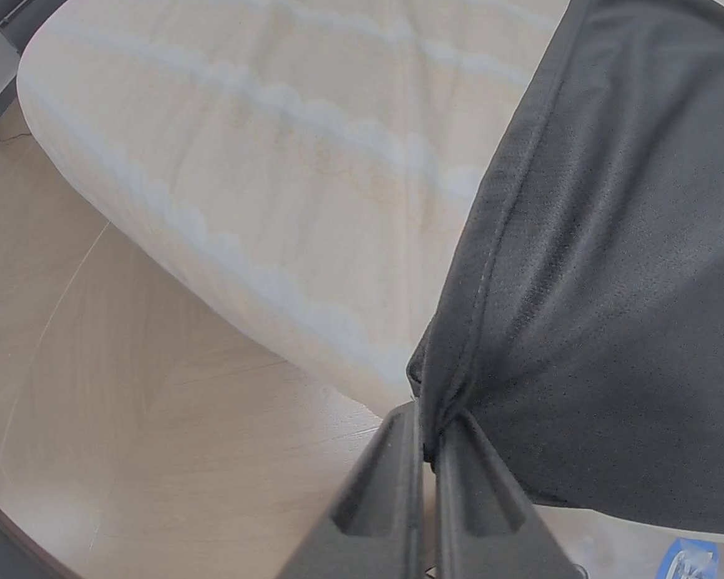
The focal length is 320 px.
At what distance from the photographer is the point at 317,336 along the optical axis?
0.416ft

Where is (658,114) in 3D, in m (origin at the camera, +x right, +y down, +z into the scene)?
(0.154, -0.090, 0.110)

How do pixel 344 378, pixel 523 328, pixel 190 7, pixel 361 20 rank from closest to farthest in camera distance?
pixel 523 328 < pixel 344 378 < pixel 361 20 < pixel 190 7

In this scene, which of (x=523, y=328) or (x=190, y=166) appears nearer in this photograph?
(x=523, y=328)

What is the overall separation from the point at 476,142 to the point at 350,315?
0.09 metres

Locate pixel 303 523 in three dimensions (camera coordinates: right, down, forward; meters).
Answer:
(-0.109, 0.384, 0.486)

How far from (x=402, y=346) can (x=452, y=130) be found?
0.10 metres

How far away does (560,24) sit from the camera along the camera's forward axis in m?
0.14

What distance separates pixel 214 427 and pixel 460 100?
60.7cm

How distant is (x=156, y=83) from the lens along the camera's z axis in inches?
6.66

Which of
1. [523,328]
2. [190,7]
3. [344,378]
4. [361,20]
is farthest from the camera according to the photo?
[190,7]

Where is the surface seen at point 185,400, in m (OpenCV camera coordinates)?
(-0.320, 0.203, 0.559)

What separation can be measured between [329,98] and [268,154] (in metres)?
0.04

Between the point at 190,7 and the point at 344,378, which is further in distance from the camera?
the point at 190,7

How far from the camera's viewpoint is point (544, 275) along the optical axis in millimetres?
108

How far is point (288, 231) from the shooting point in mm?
130

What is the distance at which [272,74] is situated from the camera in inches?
6.11

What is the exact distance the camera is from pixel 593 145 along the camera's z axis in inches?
4.42

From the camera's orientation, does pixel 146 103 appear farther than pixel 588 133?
Yes

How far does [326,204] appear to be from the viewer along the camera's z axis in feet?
0.42

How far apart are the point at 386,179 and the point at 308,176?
34 millimetres

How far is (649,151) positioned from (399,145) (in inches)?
4.92

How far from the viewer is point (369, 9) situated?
165mm
